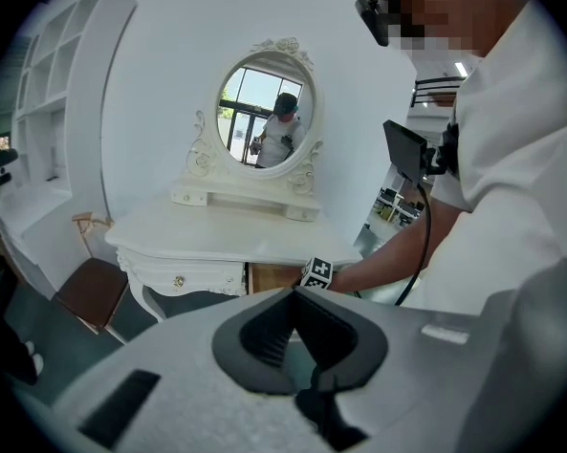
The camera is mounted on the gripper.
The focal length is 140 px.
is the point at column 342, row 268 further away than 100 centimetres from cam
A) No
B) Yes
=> A)
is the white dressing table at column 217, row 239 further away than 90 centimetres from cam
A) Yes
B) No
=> B)
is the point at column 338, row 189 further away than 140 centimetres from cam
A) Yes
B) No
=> B)
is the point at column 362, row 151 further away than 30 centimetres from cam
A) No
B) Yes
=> B)
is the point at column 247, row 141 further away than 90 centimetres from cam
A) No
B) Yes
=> A)
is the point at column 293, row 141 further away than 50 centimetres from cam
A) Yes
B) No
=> A)
